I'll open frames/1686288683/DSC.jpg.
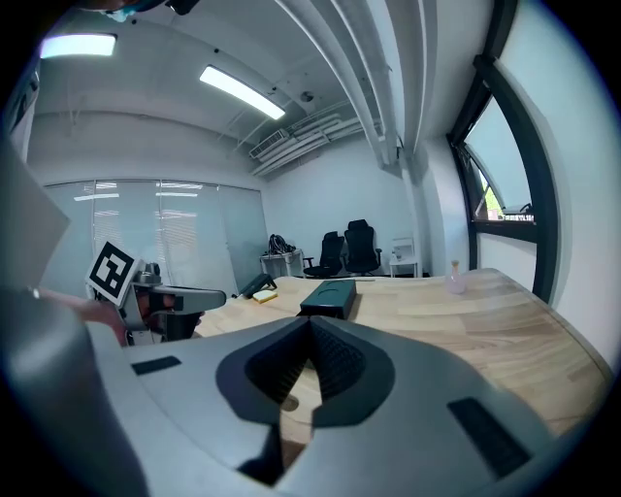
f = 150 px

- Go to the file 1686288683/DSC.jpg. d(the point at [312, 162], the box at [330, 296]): 3.11 meters
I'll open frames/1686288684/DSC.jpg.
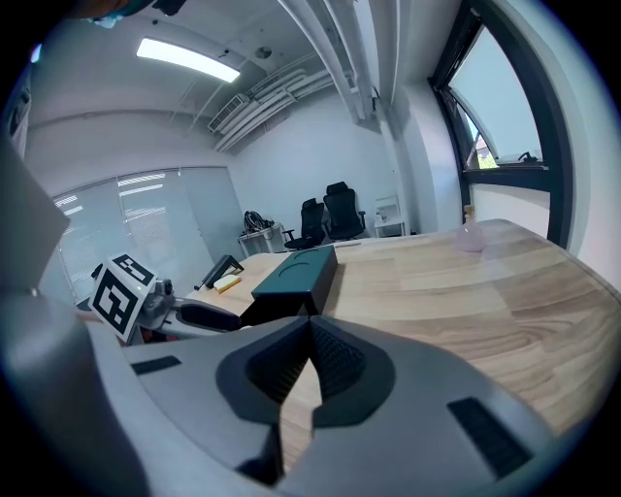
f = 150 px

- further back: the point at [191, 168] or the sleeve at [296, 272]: the point at [191, 168]
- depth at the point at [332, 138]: 2.10 meters
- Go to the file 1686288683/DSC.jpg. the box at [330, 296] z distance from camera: 0.50 meters
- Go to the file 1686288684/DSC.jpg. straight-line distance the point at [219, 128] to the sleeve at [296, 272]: 3.30 meters
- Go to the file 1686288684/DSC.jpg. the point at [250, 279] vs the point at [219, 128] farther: the point at [219, 128]
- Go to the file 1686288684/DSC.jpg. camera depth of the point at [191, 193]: 2.18 meters
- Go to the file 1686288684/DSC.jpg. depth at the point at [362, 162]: 2.08 meters
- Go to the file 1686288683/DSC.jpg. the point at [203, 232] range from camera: 2.33 meters
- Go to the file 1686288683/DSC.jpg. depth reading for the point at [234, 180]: 2.90 meters
